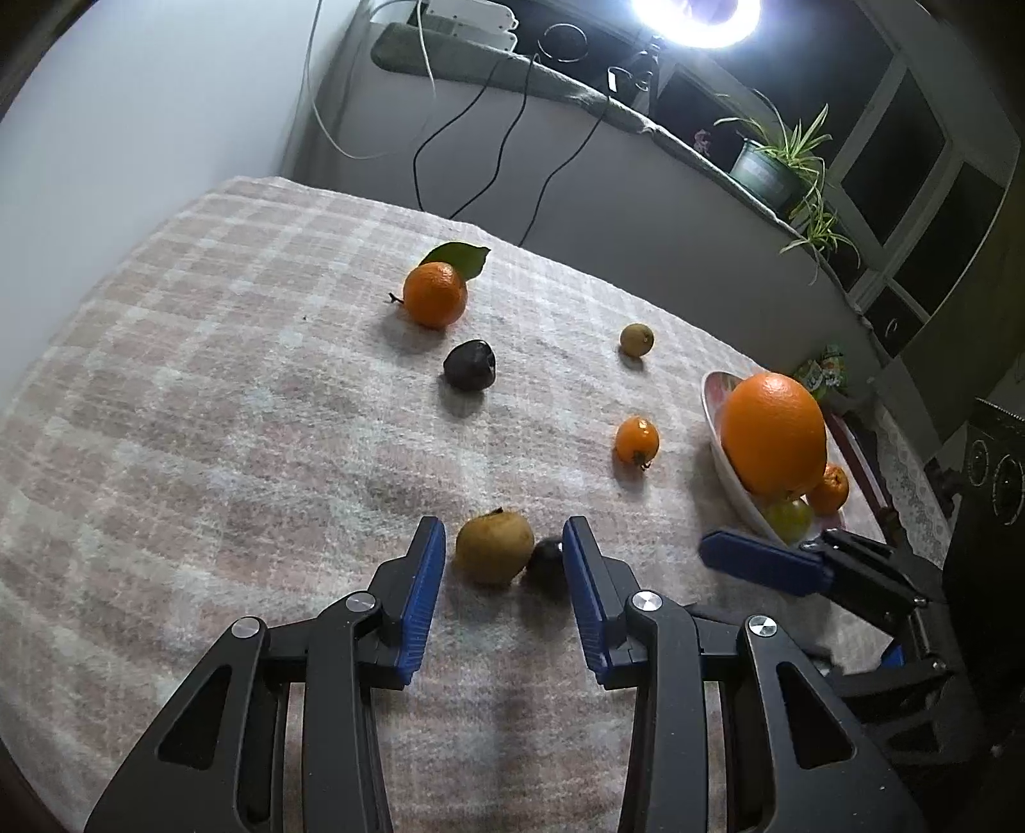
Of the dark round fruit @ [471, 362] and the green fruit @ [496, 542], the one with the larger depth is the dark round fruit.
